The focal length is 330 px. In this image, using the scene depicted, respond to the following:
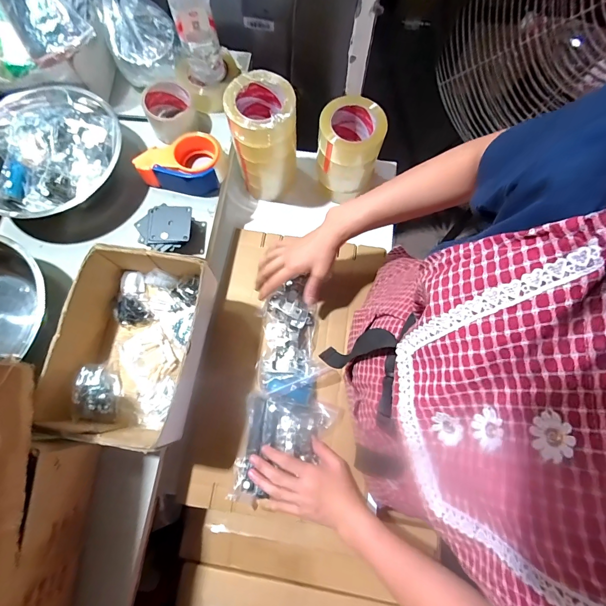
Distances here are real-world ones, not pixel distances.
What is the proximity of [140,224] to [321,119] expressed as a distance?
0.349m

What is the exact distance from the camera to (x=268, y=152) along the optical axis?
55.1cm

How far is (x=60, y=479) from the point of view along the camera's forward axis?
380 millimetres

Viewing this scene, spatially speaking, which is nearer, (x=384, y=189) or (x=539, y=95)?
(x=384, y=189)

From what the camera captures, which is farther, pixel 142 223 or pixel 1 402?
pixel 142 223

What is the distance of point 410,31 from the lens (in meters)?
1.830

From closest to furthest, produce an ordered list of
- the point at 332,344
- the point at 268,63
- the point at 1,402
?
the point at 1,402
the point at 332,344
the point at 268,63

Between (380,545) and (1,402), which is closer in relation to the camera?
(1,402)

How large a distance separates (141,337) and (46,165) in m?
0.335

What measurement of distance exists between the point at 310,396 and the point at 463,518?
1.057 ft

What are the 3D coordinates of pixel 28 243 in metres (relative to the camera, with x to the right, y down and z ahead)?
(-0.463, -0.101, 0.554)

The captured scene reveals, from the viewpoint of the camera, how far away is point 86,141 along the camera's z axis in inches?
22.48

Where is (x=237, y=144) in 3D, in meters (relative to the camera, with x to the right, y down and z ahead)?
(-0.110, -0.268, 0.554)

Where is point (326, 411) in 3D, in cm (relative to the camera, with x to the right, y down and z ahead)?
(4.0, 18.5, 56.0)

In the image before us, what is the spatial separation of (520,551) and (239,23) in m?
0.996

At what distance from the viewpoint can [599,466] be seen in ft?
0.580

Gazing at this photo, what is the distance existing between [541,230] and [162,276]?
48.5 centimetres

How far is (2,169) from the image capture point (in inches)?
21.02

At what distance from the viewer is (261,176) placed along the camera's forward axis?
627mm

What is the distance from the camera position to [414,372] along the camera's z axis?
285 mm

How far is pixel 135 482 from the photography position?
0.473 m

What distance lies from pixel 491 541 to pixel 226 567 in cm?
51.4

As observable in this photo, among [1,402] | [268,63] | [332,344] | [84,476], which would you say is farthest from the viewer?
[268,63]
